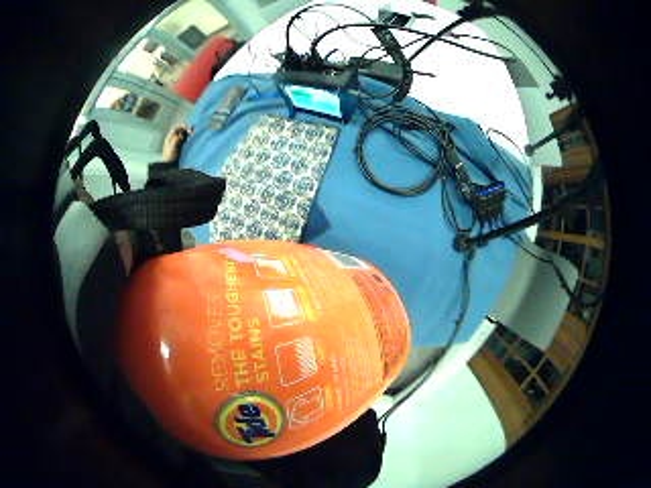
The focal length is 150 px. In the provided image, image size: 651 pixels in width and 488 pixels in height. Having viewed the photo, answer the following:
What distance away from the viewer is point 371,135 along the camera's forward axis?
237 millimetres

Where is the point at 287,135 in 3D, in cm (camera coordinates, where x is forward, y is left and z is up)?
(24.6, 7.8, 18.4)

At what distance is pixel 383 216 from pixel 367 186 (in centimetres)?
5.8

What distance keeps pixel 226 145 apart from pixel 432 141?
0.424 metres

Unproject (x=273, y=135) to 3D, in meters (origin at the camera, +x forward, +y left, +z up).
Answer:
(0.249, 0.108, 0.191)

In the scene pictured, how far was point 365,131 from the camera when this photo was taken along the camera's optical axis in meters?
0.231

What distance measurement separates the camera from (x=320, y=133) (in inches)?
9.43

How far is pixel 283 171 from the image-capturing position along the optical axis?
0.248 m

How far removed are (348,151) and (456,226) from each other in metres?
0.238

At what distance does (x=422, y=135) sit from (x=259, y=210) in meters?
0.330

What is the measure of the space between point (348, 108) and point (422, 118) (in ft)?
0.448

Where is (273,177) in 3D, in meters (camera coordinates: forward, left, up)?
(0.251, 0.100, 0.101)

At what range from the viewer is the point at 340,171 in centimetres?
25.0

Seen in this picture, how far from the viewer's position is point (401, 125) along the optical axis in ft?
0.721

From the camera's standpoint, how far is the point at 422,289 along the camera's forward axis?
253 mm

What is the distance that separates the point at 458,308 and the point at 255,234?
44.3cm

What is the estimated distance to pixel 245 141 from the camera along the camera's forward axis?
0.258 meters

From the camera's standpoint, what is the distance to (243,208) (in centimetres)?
26.1
